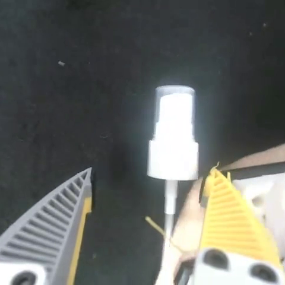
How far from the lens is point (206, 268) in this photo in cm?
7.5

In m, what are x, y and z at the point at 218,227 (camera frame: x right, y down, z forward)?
(0.027, 0.030, 0.097)

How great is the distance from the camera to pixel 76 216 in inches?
3.90

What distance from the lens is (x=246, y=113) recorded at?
14.6 cm

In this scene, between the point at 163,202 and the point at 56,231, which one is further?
the point at 163,202

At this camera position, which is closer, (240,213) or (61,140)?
(240,213)

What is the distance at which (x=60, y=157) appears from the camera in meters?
0.14

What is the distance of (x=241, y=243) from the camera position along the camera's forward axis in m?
0.09

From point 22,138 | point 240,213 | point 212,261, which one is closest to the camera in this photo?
point 212,261

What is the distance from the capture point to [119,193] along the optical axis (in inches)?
5.63

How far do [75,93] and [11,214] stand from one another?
0.07 metres

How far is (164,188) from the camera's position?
0.14m

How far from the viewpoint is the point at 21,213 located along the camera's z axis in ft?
0.45

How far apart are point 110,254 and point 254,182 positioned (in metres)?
0.08

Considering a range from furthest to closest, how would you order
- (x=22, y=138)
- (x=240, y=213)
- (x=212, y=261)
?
(x=22, y=138) → (x=240, y=213) → (x=212, y=261)

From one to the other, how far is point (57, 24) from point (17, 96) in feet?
0.14

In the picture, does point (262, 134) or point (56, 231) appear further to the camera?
point (262, 134)

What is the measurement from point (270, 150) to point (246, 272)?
0.09 metres

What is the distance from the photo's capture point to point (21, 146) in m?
0.14

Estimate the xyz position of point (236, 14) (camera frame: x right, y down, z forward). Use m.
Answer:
(0.048, -0.066, 0.143)

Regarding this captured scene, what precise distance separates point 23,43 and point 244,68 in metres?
0.12

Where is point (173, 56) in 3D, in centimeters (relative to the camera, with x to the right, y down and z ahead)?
(1.6, -4.5, 14.1)
